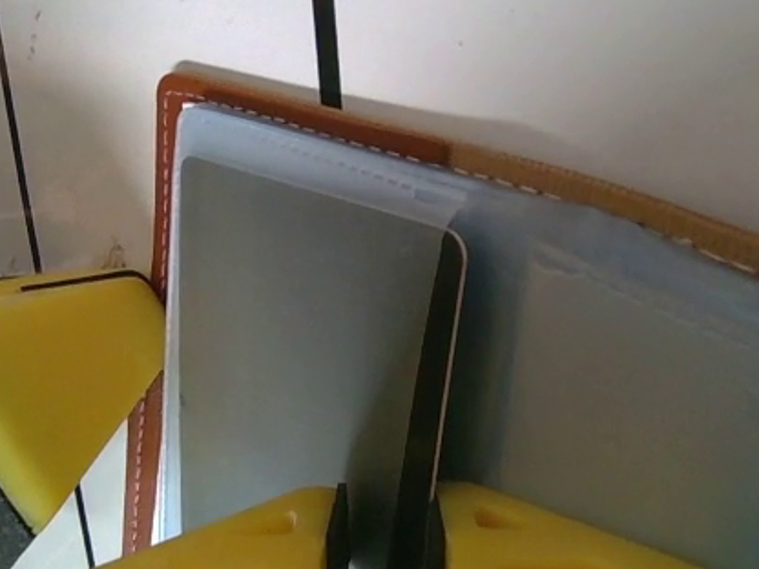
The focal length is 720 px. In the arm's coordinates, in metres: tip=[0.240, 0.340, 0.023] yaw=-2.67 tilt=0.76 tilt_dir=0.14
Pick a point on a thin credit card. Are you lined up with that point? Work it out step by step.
Thin credit card: pixel (424, 394)
Going straight down, the gripper lands at: (392, 516)
Error right in the image: about 0.004 m
Error up in the image: about 0.017 m
Image right, in the arm's axes = (cos(yaw), sin(yaw)) = (cos(-2.67), sin(-2.67)) = (-0.891, -0.454)
Image up, in the arm's axes = (-sin(yaw), cos(yaw)) = (0.454, -0.891)
Move = error right * image right + error up * image up = 0.004 * (-0.891, -0.454) + 0.017 * (0.454, -0.891) = (0.004, -0.017) m
New position = tip + move = (0.240, 0.340) + (0.004, -0.017) = (0.244, 0.323) m
Length of the move = sqrt(0.004^2 + (-0.017)^2) = 0.017 m
Lined up (within 0.02 m)? 0.017 < 0.02, so yes
